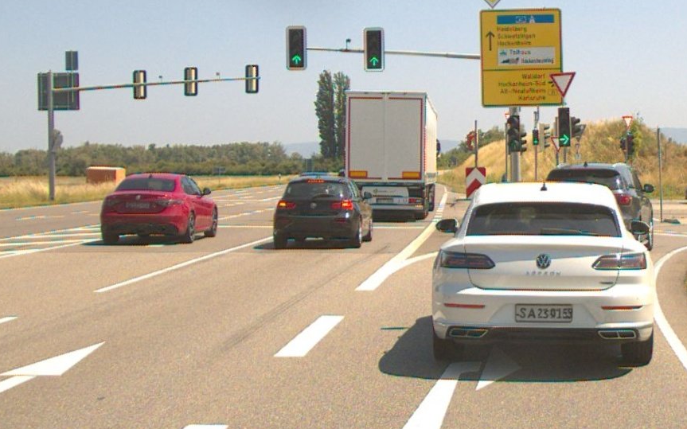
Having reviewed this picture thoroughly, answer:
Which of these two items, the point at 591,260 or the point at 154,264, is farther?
the point at 154,264

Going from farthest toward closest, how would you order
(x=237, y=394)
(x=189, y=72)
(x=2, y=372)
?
(x=189, y=72), (x=2, y=372), (x=237, y=394)

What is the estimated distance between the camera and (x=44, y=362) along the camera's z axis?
10.9 metres

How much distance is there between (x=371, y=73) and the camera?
41.8 meters

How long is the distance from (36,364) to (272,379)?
2.10 meters

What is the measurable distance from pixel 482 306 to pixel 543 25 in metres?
32.6

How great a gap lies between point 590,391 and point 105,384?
355cm

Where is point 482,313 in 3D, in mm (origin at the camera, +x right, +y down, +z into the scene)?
(1031, 700, 9519)

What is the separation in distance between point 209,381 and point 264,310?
16.8 feet

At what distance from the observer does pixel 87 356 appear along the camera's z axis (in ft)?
37.0

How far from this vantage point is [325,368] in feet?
33.8

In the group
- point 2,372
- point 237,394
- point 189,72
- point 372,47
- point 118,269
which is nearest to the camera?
point 237,394

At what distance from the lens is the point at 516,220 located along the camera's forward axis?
32.0 ft

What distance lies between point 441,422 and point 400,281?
33.6ft

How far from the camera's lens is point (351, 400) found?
29.2 feet

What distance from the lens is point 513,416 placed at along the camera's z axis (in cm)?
820

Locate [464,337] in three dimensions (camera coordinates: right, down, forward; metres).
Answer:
(0.91, 0.88, 9.68)

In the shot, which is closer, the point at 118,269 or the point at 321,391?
the point at 321,391

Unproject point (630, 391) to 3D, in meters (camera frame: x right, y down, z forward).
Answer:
(2.02, 1.21, 8.97)

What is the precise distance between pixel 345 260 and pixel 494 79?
64.6ft

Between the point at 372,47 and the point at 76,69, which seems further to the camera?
the point at 76,69

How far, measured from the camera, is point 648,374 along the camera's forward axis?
980 centimetres

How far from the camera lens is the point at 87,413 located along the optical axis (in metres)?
8.62
